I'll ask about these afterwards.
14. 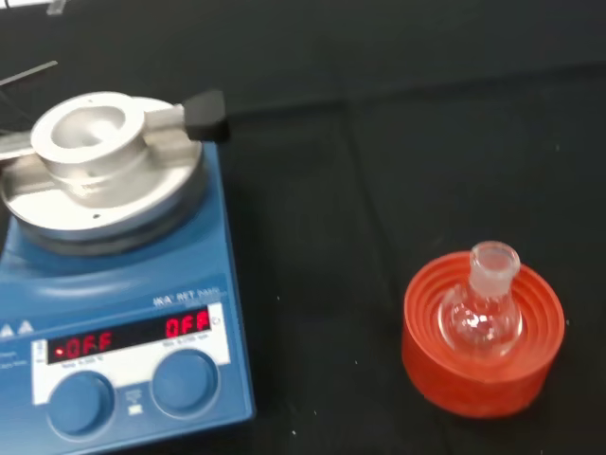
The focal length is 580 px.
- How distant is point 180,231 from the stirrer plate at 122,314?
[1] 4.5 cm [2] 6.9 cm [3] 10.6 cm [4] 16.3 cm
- [2] 6.9 cm
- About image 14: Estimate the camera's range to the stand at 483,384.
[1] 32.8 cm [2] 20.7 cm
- [1] 32.8 cm
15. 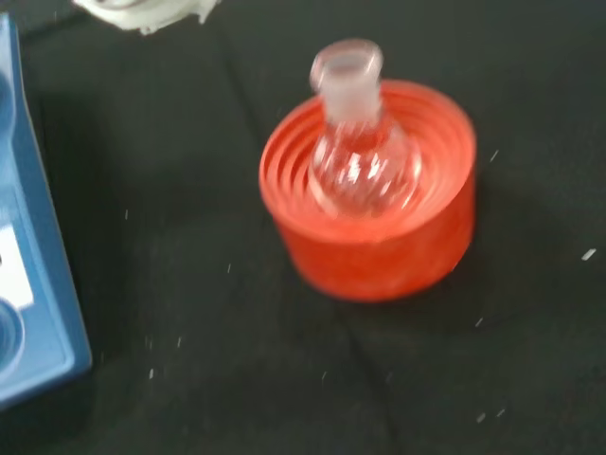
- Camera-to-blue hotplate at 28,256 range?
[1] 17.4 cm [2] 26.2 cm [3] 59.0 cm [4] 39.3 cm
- [2] 26.2 cm
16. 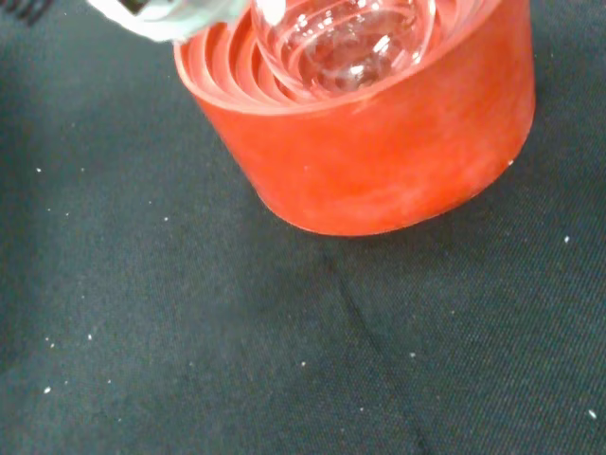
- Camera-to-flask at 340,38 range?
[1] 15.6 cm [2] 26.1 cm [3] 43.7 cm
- [1] 15.6 cm
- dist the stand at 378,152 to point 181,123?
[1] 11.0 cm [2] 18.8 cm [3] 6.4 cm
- [1] 11.0 cm
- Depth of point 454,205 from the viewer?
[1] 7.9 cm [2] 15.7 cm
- [2] 15.7 cm
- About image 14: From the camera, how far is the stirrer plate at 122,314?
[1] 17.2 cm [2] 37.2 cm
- [2] 37.2 cm
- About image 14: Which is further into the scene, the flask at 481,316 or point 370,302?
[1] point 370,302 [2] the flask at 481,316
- [1] point 370,302
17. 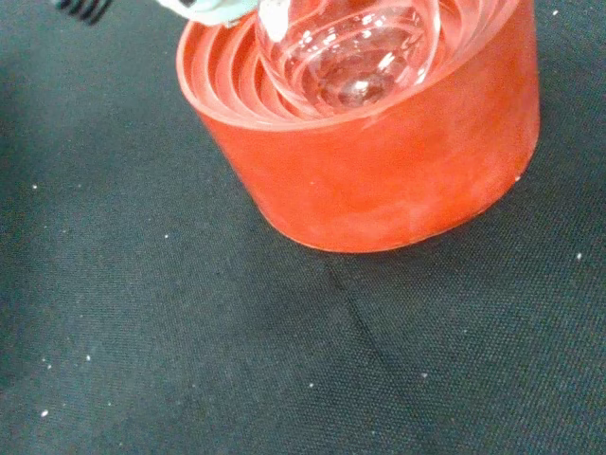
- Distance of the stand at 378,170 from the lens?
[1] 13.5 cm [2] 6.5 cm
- [1] 13.5 cm
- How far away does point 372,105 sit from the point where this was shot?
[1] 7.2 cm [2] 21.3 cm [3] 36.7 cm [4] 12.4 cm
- [4] 12.4 cm
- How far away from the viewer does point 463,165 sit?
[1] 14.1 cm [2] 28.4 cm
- [1] 14.1 cm
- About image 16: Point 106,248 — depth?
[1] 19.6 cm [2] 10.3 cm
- [1] 19.6 cm
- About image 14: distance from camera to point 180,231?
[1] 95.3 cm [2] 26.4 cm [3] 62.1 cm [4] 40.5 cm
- [4] 40.5 cm
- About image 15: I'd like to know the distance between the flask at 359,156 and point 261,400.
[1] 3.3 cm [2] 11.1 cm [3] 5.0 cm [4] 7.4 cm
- [2] 11.1 cm
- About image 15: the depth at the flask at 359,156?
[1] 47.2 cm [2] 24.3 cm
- [2] 24.3 cm
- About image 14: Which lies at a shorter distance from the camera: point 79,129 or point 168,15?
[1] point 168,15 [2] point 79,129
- [2] point 79,129
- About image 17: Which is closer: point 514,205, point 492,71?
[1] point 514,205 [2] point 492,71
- [2] point 492,71
